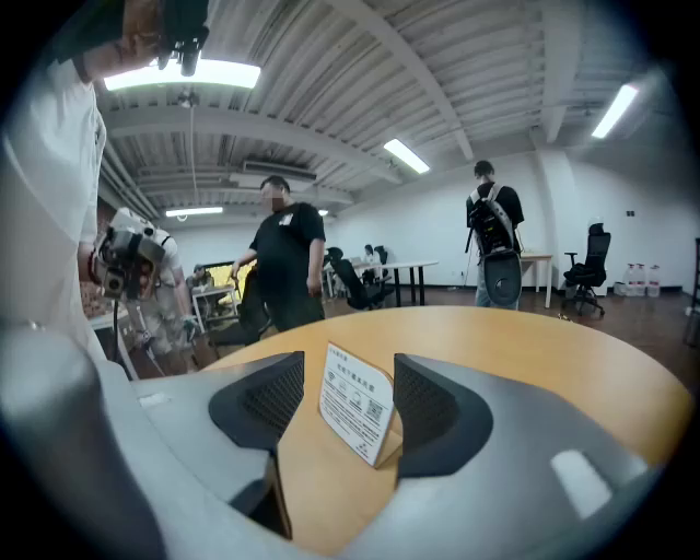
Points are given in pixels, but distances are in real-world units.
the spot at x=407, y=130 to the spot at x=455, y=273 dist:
9.8ft
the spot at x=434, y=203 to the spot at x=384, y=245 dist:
5.6ft
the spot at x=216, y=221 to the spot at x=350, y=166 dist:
12.2ft
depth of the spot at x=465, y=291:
9.9ft
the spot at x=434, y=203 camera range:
10.9ft
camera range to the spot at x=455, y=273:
10.7ft
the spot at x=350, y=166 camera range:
10.9ft
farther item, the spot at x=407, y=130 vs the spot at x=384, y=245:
The spot at x=384, y=245
